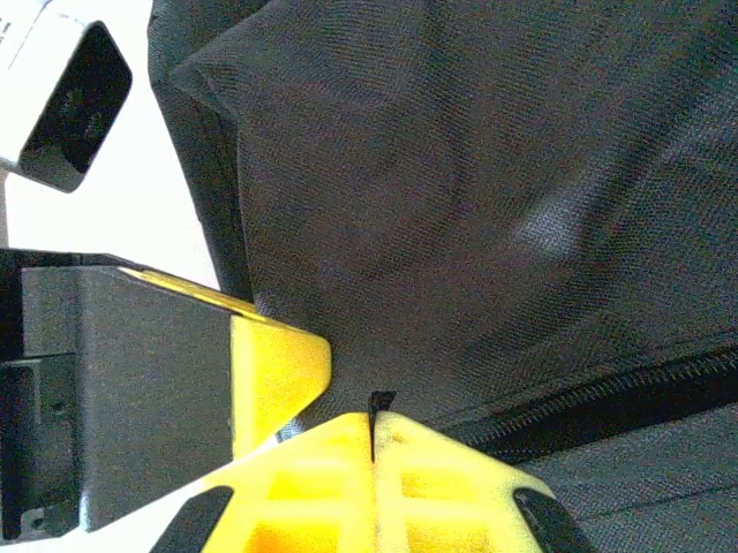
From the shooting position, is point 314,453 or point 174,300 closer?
point 314,453

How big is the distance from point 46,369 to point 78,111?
0.07 metres

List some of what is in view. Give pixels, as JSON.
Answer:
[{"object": "zip", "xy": [600, 399]}, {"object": "backpack", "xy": [484, 173]}]

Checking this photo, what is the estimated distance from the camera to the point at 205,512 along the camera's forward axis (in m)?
0.06

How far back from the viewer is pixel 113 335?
10.0cm

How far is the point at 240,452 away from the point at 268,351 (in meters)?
0.03

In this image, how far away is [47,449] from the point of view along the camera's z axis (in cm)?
10.1

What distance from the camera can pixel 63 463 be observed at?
0.337 feet

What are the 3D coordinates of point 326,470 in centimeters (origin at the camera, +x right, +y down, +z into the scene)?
(-0.6, 3.1, 7.2)

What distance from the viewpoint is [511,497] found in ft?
0.20

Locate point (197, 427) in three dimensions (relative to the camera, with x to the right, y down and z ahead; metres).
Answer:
(-0.040, 0.037, 0.107)

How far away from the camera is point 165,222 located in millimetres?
277

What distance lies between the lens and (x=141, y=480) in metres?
0.10

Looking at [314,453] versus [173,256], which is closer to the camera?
[314,453]

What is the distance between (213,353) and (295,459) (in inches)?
1.78

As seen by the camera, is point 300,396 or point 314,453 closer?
point 314,453

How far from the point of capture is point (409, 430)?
0.08 meters
